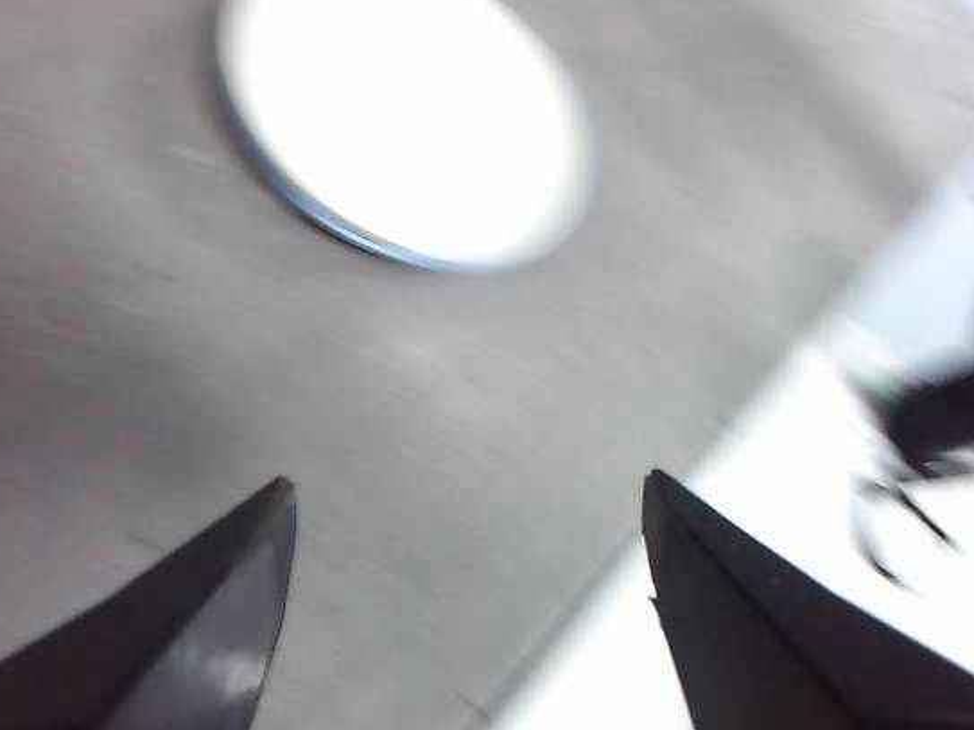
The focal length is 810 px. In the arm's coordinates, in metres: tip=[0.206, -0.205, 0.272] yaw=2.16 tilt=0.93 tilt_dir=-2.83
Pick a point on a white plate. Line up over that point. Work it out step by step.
White plate: at (402, 104)
Where the gripper would land: (259, 674)
Gap right in the picture ≈ 0.041 m
Gap up in the picture ≈ 0.304 m
Picture right, in the arm's axes = (cos(yaw), sin(yaw)) = (cos(2.16), sin(2.16)) = (-0.556, 0.831)
Picture up, in the arm's axes = (-sin(yaw), cos(yaw)) = (-0.831, -0.556)
Move = gap right × picture right + gap up × picture up = 0.041 × (-0.556, 0.831) + 0.304 × (-0.831, -0.556) = (-0.275, -0.135) m
New position = tip + move = (0.206, -0.205) + (-0.275, -0.135) = (-0.069, -0.340) m
Distance to move = √((-0.275)² + (-0.135)²) = 0.306 m
Lined up before the move (within 0.02 m)? 0.306 ≥ 0.02, so no
